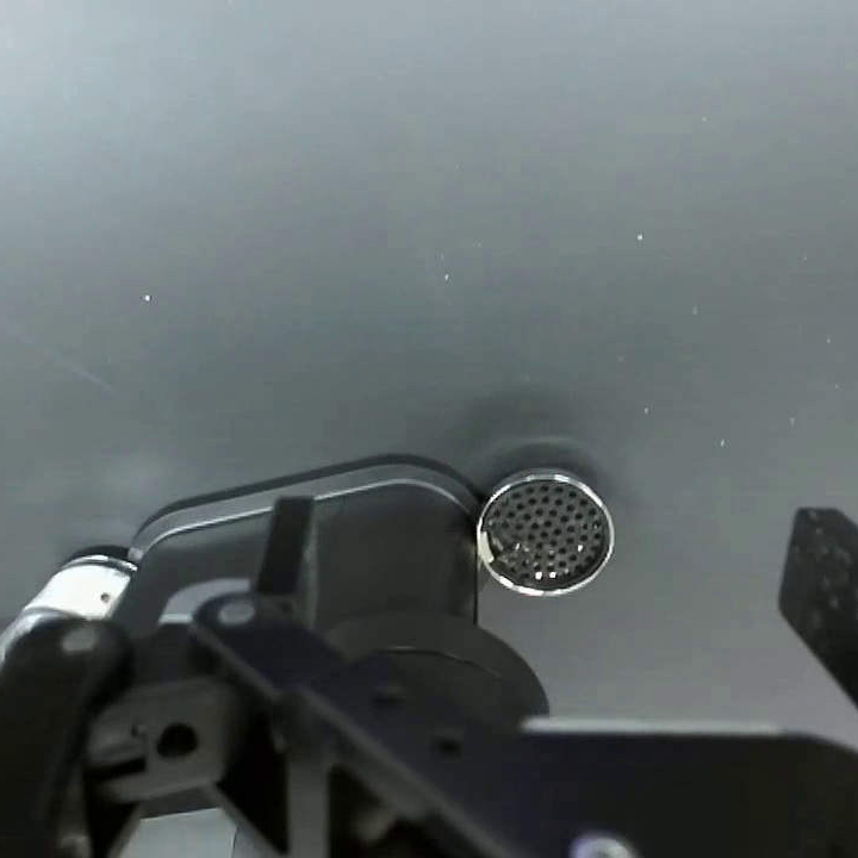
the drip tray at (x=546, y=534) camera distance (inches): 22.8
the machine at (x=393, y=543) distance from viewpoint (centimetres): 54.2
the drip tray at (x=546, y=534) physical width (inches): 3.5
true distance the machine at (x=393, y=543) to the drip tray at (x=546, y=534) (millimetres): 108
